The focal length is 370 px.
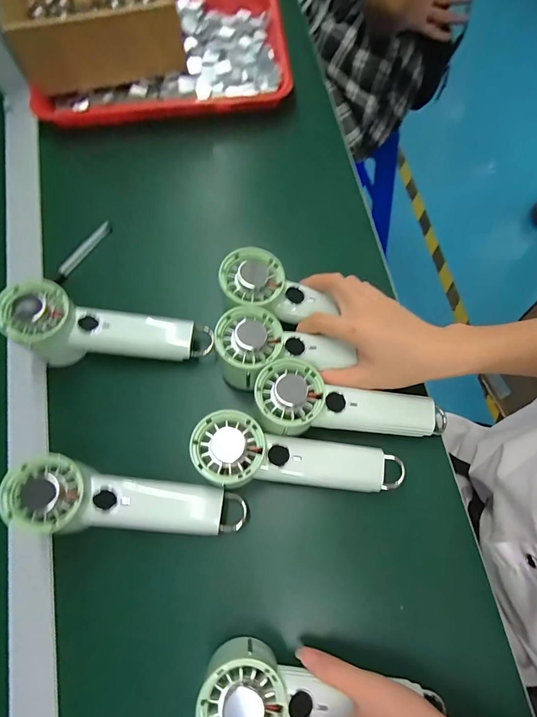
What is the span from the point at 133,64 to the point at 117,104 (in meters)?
0.05

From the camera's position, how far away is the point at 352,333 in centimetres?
35.3

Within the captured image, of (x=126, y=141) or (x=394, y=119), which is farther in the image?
(x=394, y=119)

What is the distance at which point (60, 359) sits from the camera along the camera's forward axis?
41.8 centimetres

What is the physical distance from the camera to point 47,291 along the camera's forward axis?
402 mm

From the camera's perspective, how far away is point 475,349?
32.6 cm

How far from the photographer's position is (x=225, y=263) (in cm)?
40.0

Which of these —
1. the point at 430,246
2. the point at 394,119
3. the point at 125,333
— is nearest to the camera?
the point at 125,333

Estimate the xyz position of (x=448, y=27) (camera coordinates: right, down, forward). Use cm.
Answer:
(33.6, -56.9, 77.4)

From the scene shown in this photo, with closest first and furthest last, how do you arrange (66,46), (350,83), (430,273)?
(66,46)
(350,83)
(430,273)

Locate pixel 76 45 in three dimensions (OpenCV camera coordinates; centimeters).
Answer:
(-21.5, -34.4, 54.3)

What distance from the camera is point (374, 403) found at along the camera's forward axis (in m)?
0.35

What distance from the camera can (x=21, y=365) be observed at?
0.41 m

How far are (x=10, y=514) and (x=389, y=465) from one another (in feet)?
1.08

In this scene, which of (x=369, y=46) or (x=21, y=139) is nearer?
(x=21, y=139)

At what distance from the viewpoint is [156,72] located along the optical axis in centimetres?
58.7

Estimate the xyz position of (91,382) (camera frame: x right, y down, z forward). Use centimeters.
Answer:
(-19.3, 3.9, 43.9)

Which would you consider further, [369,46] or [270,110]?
[369,46]

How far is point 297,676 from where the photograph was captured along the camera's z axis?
250mm

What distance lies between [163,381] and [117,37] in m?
0.41

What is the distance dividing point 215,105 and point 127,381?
378 mm

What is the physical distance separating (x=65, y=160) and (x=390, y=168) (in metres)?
1.10

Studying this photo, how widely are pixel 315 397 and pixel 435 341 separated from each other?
12.0 centimetres
